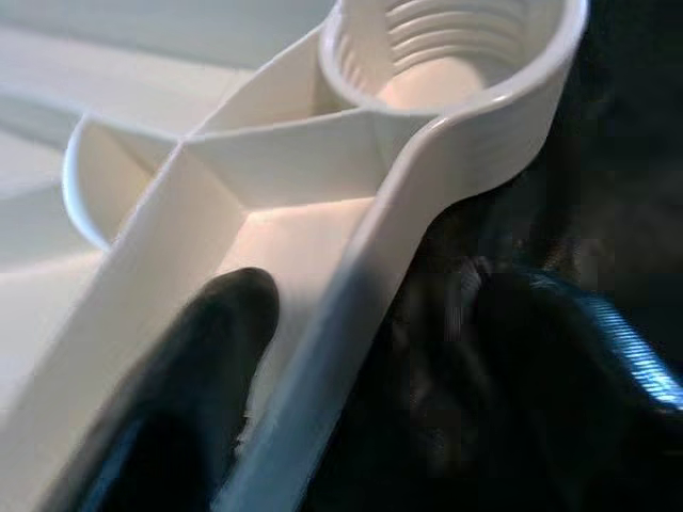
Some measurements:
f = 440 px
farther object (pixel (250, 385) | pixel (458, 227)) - pixel (458, 227)
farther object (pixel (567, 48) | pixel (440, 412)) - pixel (440, 412)
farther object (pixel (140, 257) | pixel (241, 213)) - pixel (241, 213)
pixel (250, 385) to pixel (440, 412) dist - 4.6 cm
